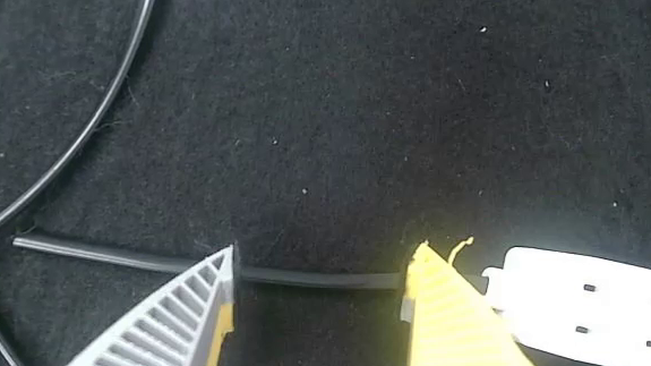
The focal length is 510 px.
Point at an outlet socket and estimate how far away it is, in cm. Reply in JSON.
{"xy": [587, 311], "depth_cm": 14.5}
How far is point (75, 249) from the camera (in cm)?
13.9
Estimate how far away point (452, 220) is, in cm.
16.1
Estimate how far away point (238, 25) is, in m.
0.15
